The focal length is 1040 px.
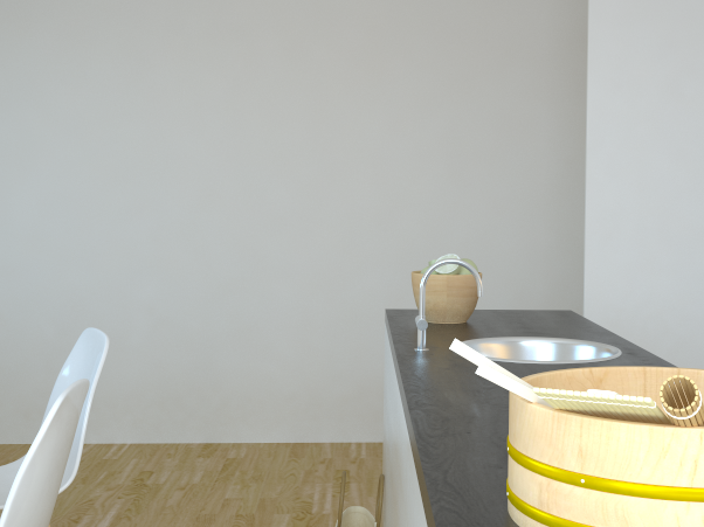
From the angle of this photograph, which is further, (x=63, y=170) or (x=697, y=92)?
(x=63, y=170)

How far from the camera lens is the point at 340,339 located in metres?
5.58

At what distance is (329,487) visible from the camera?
475cm

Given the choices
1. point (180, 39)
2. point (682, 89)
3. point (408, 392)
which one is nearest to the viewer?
point (408, 392)

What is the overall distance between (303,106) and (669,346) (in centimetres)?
235

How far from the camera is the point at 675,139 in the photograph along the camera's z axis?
13.6 feet

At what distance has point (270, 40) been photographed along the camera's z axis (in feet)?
18.0

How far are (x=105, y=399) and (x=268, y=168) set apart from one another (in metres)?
1.47

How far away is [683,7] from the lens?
4113mm

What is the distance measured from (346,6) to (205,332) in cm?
188

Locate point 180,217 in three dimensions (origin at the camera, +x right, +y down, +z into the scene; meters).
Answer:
(-0.89, -0.24, 5.54)

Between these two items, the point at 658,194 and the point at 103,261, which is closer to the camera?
the point at 658,194

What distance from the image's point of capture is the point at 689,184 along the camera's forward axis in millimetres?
4159

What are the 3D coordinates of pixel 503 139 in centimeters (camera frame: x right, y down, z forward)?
(81, -67, 550)

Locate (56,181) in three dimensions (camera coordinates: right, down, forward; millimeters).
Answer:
(-1527, -432, 5535)

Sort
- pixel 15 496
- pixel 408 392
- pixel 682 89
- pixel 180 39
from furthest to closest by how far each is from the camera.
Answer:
pixel 180 39
pixel 682 89
pixel 15 496
pixel 408 392

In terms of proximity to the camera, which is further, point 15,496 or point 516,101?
point 516,101

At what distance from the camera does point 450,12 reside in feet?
17.9

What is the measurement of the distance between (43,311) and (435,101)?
2.32 m

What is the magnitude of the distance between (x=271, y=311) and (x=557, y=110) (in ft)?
6.14

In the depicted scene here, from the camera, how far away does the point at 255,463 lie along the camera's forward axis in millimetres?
5195

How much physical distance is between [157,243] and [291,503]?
1.70m

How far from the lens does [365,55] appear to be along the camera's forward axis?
5482mm
